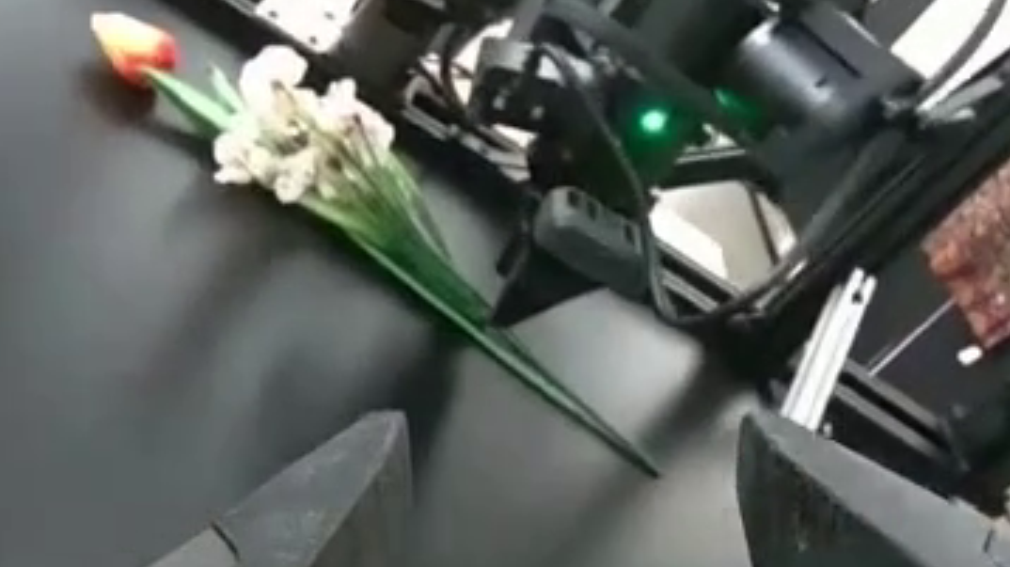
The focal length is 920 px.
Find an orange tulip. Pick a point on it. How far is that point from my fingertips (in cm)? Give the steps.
Where the fingertips would meet: at (587, 460), depth: about 11.0 cm
Orange tulip: at (136, 43), depth: about 47.0 cm
Ahead = object depth - fingertip depth = 47.0 - 11.0 = 36.0 cm
Right of the fingertips: about -19.9 cm
Down from the fingertips: about -15.2 cm
Straight-line distance = sqrt(ahead^2 + right^2 + down^2) = sqrt(36.0^2 + (-19.9)^2 + (-15.2)^2) = 43.9 cm
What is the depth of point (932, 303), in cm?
292.6
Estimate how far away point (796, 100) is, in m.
0.381
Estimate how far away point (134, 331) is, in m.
0.364
